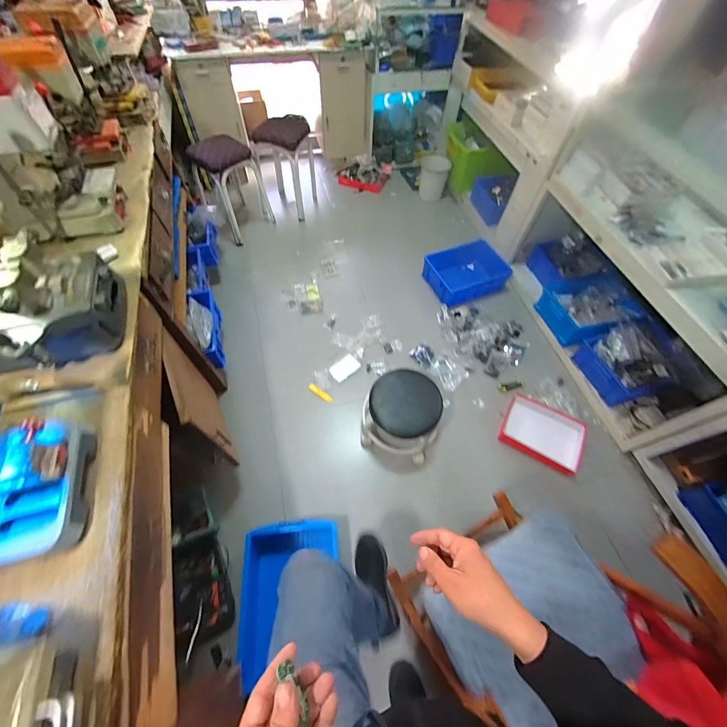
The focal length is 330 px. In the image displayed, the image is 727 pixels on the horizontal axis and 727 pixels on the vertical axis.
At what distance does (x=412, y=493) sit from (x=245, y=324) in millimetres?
1116

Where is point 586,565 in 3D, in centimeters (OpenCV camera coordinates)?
(59.1, 53.6, 86.5)

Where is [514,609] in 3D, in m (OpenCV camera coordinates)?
(0.162, 0.264, 0.351)

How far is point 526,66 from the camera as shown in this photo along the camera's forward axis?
5.263 feet

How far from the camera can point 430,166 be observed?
210.4cm

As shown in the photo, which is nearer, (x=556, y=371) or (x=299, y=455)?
(x=299, y=455)

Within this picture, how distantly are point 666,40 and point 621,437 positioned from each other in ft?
5.210

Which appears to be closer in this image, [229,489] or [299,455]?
[229,489]

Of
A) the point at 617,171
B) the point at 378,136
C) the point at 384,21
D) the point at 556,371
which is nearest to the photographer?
the point at 617,171

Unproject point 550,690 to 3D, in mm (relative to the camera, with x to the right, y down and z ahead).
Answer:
(194, 339, 338)

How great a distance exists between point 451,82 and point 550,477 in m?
2.333

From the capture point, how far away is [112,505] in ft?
1.878

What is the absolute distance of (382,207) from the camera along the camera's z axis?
7.551 ft

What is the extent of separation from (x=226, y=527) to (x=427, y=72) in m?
2.707

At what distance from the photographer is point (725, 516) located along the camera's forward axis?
107.5cm

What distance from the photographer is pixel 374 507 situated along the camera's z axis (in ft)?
4.198

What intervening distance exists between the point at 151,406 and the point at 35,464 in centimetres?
25.7

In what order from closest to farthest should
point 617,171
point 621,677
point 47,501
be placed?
point 47,501
point 621,677
point 617,171

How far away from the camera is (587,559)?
0.869 metres

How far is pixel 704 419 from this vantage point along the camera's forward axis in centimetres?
109.7

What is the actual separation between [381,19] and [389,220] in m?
1.015

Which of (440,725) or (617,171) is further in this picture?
(617,171)

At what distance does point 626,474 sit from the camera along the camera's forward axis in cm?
136.9
